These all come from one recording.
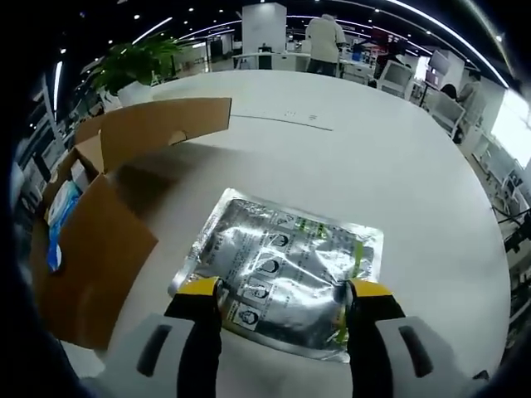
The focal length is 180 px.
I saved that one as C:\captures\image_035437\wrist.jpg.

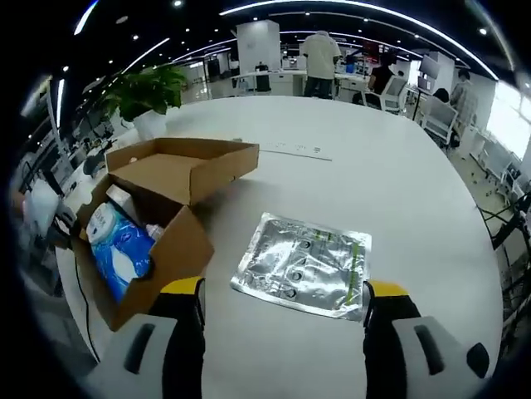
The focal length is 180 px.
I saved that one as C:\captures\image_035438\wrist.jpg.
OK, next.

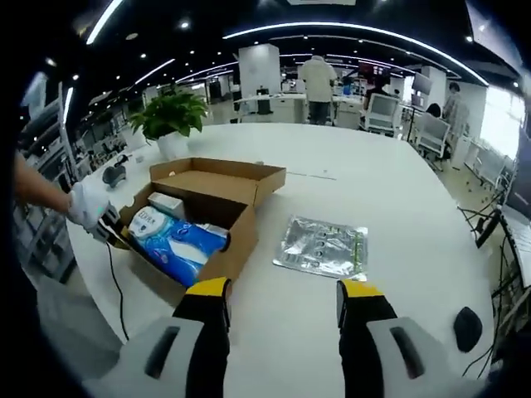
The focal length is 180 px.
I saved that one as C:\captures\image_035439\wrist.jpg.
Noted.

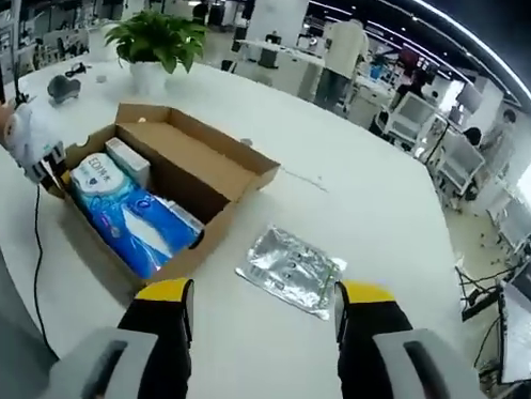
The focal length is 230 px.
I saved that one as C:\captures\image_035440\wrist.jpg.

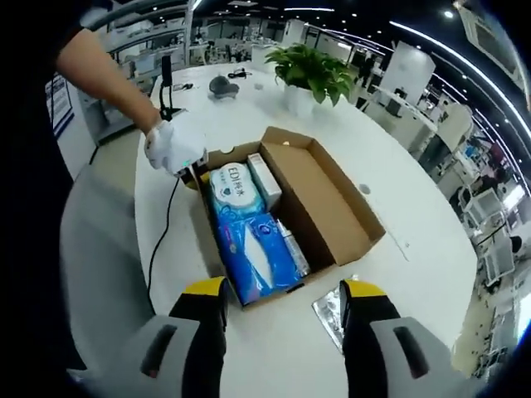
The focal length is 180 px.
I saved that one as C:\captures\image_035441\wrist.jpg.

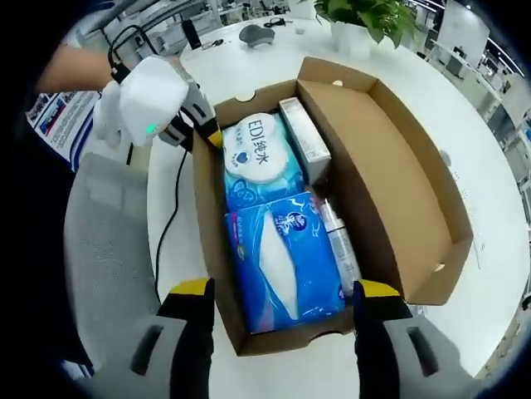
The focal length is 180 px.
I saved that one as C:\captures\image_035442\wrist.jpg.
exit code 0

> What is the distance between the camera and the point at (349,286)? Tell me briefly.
Somewhere near 6.4 inches.
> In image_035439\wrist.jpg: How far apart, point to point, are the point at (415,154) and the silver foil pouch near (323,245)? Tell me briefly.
approx 29.8 inches
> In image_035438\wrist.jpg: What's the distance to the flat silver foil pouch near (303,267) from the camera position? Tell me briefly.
Estimated at 7.9 inches.
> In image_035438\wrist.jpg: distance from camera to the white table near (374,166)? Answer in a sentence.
It's 13.3 inches away.
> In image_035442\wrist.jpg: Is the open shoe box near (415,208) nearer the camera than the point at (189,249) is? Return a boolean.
true
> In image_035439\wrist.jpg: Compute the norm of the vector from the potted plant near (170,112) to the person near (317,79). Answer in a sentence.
They're about 92.3 inches apart.
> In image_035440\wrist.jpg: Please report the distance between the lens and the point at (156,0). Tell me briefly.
About 139.3 inches from the camera.
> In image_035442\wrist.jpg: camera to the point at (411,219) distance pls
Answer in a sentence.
The point at (411,219) sits about 5.5 inches away.
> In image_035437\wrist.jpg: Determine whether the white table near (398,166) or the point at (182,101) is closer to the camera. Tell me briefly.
Closer: the point at (182,101)
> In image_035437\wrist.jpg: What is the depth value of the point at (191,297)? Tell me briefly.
3.1 inches from the camera.
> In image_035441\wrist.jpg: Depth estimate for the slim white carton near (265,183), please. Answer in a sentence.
It's 12.9 inches away.
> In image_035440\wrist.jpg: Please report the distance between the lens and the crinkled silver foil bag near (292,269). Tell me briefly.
Maybe 13.4 inches.
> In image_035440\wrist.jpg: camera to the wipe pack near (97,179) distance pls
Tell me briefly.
Looks like 10.7 inches.
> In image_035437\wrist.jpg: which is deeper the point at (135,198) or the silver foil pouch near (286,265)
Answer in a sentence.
The point at (135,198) is farther.
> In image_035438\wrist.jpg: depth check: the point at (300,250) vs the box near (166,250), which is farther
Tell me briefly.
Looks like the point at (300,250).
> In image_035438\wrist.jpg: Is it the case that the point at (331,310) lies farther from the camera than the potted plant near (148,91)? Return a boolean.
false
